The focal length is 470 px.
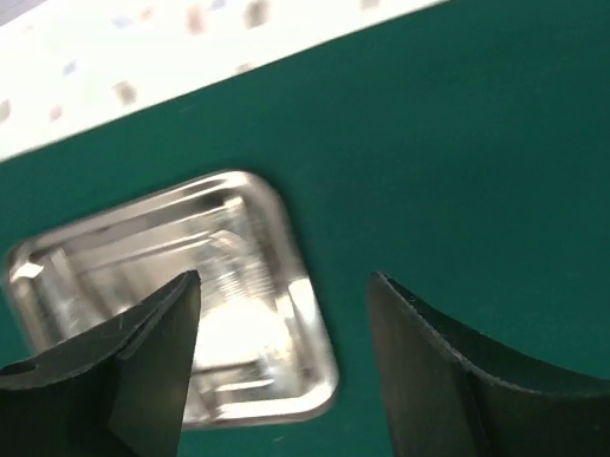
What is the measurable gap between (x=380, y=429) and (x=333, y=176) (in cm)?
15.9

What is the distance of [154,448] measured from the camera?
9.6cm

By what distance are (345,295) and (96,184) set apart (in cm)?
18.8

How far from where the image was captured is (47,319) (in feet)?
1.19

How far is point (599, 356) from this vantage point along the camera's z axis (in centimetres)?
23.7

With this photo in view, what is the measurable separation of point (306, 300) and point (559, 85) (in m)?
0.17

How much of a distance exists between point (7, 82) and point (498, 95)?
0.33 metres

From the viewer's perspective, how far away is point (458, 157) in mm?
237

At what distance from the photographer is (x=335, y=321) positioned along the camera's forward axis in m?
0.28

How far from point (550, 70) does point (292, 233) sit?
0.15 meters

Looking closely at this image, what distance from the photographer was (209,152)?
0.928 feet

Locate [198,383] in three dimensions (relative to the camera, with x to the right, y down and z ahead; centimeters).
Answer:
(-7.6, 10.9, 32.6)

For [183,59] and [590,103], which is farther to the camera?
[183,59]

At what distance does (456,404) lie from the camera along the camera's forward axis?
2.83 inches

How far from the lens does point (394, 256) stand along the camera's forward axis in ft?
0.85

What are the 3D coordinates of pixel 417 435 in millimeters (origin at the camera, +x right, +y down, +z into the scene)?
(22, 41, 93)

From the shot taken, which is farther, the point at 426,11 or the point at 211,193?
the point at 211,193

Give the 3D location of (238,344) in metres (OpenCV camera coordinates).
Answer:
(-0.045, 0.077, 0.308)

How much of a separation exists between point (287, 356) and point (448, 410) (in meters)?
0.23

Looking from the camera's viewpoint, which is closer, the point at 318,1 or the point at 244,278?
the point at 318,1

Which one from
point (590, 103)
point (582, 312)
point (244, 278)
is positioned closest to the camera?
point (590, 103)

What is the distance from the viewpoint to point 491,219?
0.24m

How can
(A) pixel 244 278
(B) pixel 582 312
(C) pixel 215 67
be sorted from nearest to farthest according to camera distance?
1. (B) pixel 582 312
2. (C) pixel 215 67
3. (A) pixel 244 278
